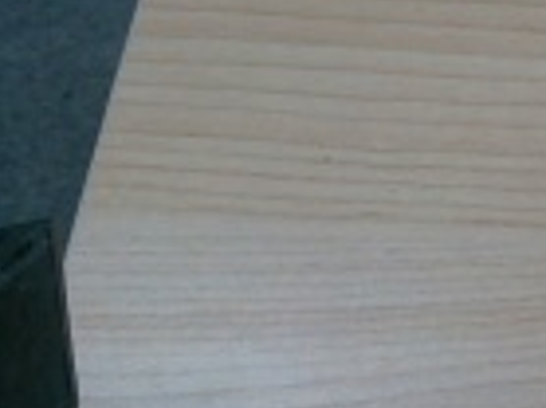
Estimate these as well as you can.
Operator: If I'm looking through this camera, how far away is the spot at pixel (x=80, y=331)?
Robot: 15.7 cm
Operator: Could you tell me how far apart the spot at pixel (x=457, y=162) and the spot at pixel (x=151, y=347) really are?
Robot: 7.6 cm
Operator: Say which is nearer to the lens: the spot at pixel (x=25, y=186) or the spot at pixel (x=159, y=158).
Robot: the spot at pixel (x=159, y=158)
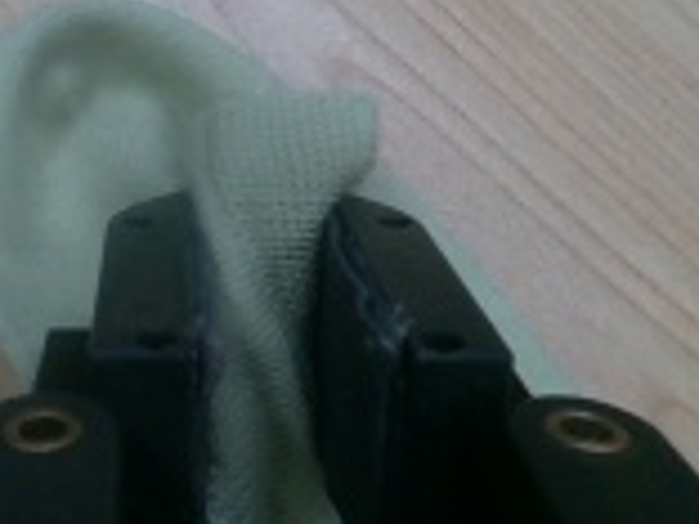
Operator: If I'm looking through this camera, how far away is the spot at pixel (x=109, y=163)?
Robot: 10.2 cm
Operator: Could you tell me how far apart the spot at pixel (x=109, y=163) and the spot at pixel (x=598, y=226) really are?
Robot: 6.8 cm
Operator: Say which is nearer to the lens: the spot at pixel (x=154, y=82) or the spot at pixel (x=544, y=441).
Robot: the spot at pixel (x=544, y=441)
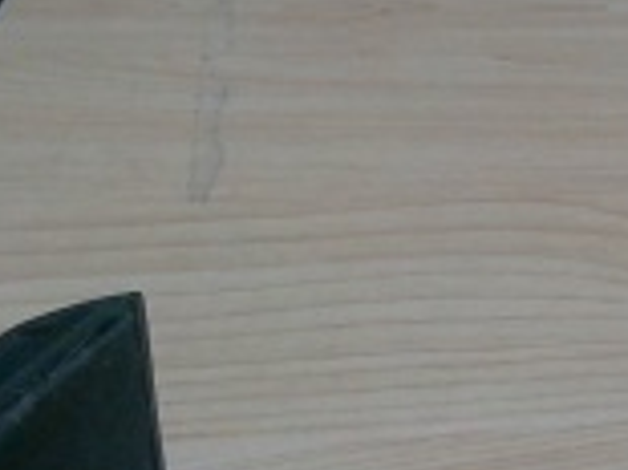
Operator: If I'm looking through this camera, how far away is the spot at pixel (x=500, y=326)?
Robot: 19.8 cm
Operator: Could you tell me how far apart the spot at pixel (x=504, y=172) and the spot at pixel (x=83, y=350) really are?
Robot: 19.4 cm
Operator: Say which is nearer to the lens: the spot at pixel (x=504, y=172) or the spot at pixel (x=180, y=91).
Robot: the spot at pixel (x=504, y=172)
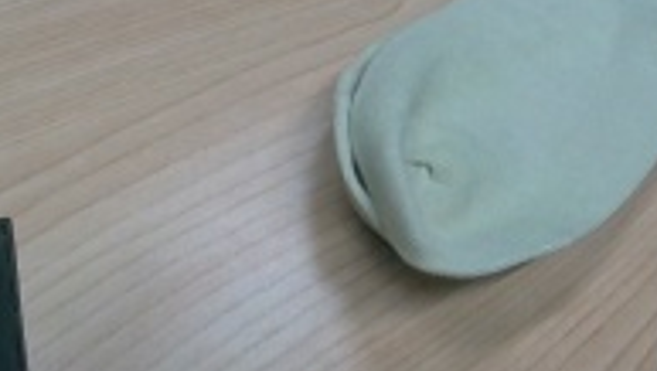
Operator: If I'm looking through this camera, how far away is the spot at pixel (x=348, y=97)?
Robot: 18.6 cm
Operator: Could you tell me how far apart the spot at pixel (x=505, y=144) and the spot at pixel (x=114, y=165) really are?
Robot: 10.2 cm
Operator: Say which is nearer to the lens: the spot at pixel (x=348, y=280) or the spot at pixel (x=505, y=144).
Robot: the spot at pixel (x=348, y=280)
